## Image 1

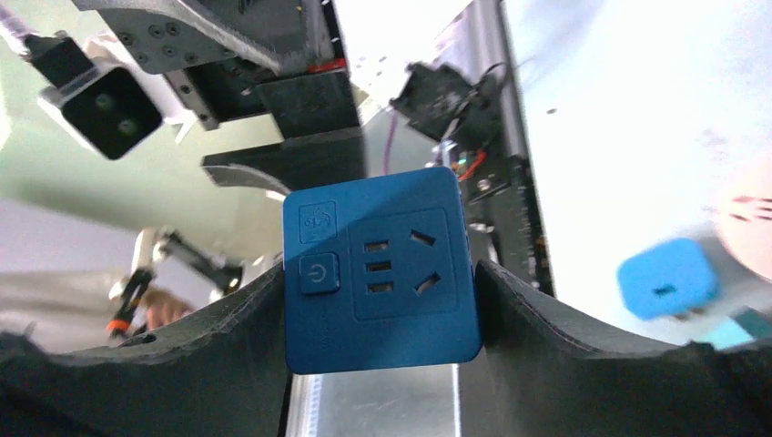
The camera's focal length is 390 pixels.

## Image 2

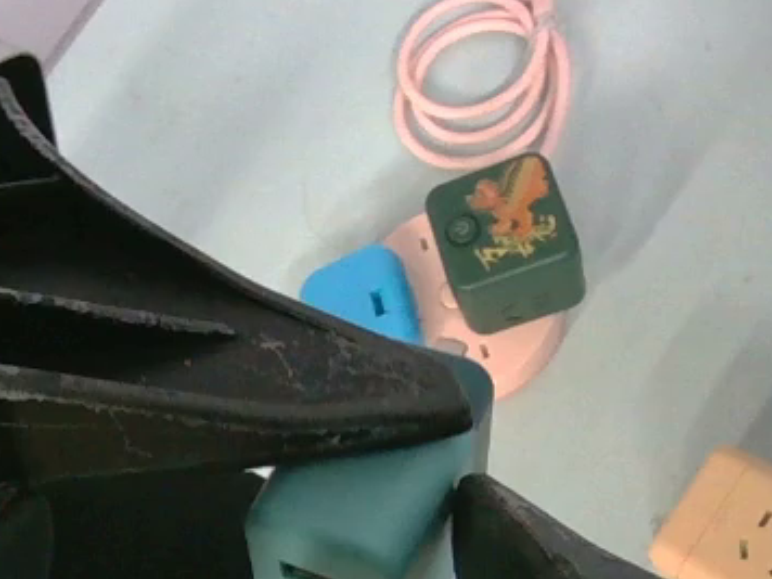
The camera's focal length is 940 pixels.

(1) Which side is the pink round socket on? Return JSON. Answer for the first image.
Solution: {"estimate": "right"}
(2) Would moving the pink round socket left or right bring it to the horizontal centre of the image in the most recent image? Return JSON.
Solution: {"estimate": "left"}
